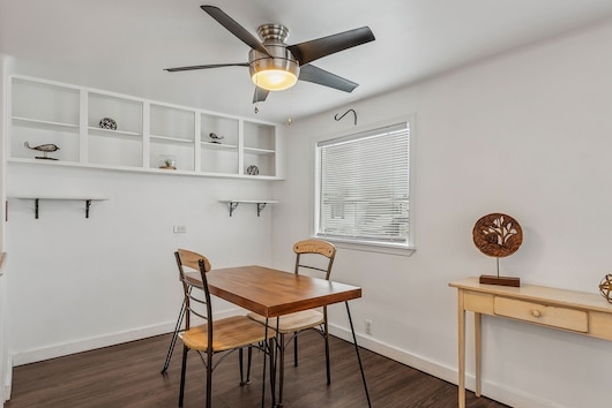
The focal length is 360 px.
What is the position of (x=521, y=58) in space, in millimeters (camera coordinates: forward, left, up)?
(2387, -1450, 979)

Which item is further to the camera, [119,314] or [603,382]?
[119,314]

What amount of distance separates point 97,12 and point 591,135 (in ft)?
9.56

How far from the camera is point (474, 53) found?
8.10 ft

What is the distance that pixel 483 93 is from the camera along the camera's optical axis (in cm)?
259

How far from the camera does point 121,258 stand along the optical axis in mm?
3617

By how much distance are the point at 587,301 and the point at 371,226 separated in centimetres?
190

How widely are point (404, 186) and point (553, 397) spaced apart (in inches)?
73.2

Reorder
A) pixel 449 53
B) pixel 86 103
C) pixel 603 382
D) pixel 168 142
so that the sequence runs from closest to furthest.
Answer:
pixel 603 382, pixel 449 53, pixel 86 103, pixel 168 142

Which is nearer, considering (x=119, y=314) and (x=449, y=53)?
(x=449, y=53)

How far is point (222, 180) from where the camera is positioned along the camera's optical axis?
4.31 meters

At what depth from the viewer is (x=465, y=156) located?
2687 mm

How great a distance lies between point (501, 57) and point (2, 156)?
375 cm

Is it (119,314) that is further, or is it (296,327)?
(119,314)

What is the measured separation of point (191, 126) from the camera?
13.5 ft

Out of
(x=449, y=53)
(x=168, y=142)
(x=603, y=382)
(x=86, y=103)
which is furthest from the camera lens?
(x=168, y=142)

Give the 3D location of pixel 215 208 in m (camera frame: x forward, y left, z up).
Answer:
(4.24, 1.06, -0.05)

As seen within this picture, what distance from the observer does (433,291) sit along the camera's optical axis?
285cm

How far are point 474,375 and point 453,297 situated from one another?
1.88 feet

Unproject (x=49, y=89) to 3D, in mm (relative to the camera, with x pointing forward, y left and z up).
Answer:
(3274, 2253, 1003)

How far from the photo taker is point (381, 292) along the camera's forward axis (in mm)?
3286

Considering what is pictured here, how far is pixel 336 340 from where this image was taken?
12.0ft

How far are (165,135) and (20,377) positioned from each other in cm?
250
